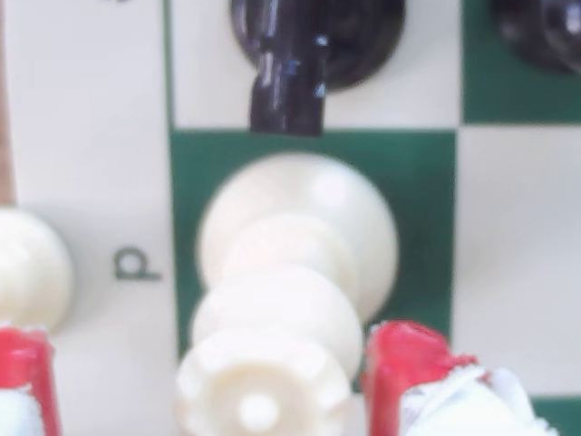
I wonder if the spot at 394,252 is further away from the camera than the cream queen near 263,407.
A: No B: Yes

B: Yes

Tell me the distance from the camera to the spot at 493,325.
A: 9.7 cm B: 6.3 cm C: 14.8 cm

C: 14.8 cm

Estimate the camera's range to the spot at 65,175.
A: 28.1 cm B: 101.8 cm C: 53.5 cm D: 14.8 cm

D: 14.8 cm

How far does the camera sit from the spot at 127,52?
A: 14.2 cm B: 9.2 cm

A: 14.2 cm

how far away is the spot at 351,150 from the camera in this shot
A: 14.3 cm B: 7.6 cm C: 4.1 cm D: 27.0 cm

A: 14.3 cm

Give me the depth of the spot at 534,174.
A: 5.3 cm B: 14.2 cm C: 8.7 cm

B: 14.2 cm

